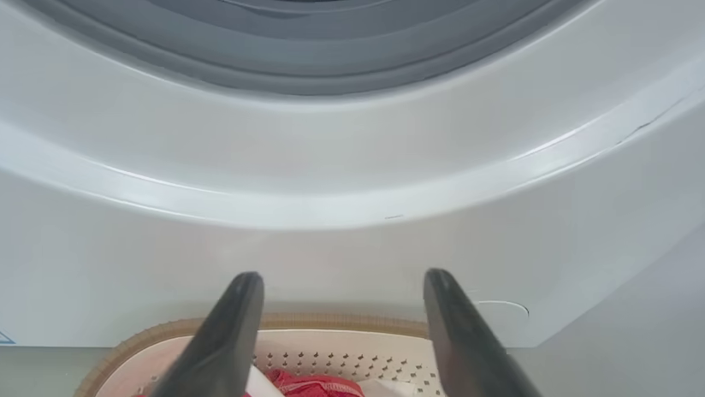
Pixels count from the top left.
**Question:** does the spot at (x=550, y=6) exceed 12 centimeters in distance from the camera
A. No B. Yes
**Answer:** B.

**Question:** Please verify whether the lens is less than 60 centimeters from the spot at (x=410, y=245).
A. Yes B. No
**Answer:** A.

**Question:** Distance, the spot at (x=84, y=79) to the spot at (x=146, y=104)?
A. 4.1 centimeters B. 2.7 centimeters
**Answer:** B.

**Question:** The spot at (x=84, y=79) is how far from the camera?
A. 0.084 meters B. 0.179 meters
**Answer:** B.

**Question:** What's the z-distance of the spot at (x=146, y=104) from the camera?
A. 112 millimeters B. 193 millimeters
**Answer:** B.

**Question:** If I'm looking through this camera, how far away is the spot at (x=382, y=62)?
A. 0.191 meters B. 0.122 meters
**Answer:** A.

